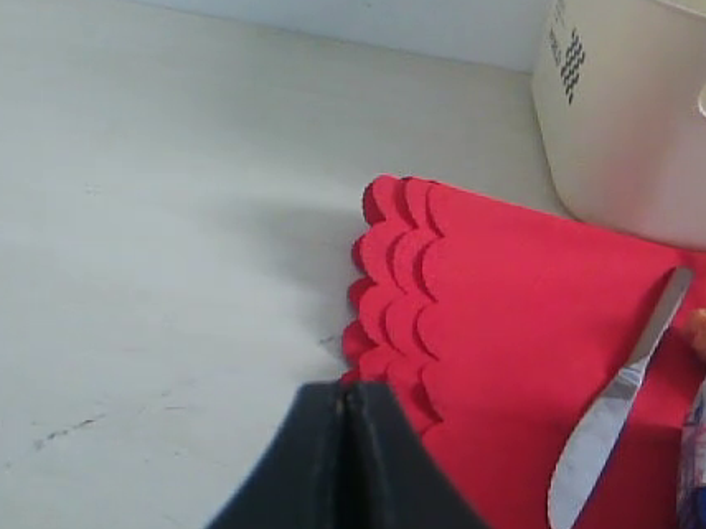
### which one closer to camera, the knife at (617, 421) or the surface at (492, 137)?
The knife at (617, 421).

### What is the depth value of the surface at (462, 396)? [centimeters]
~36.7 centimeters.

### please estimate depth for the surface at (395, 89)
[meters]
~0.616 meters.

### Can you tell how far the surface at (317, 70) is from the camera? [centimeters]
~62.3 centimeters.

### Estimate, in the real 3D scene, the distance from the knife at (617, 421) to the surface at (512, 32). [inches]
~15.3 inches.

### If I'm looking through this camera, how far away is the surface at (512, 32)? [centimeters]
~65.3 centimeters.

